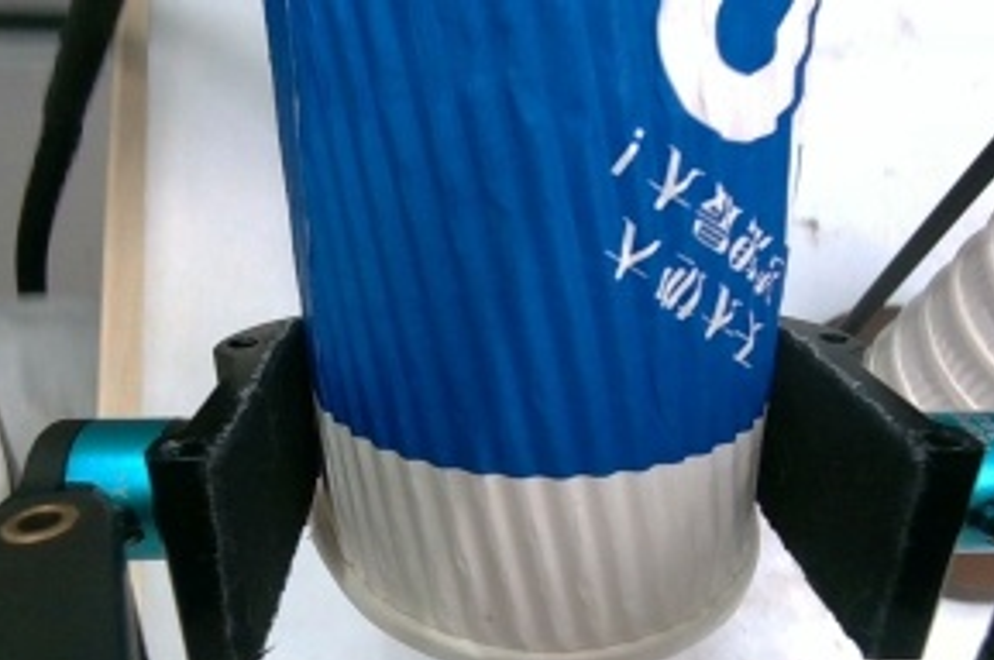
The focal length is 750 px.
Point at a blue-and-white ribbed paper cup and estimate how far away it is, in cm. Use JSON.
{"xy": [538, 142], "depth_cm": 7.0}
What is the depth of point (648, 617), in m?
0.091
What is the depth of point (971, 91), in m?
0.366
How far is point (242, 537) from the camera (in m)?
0.079
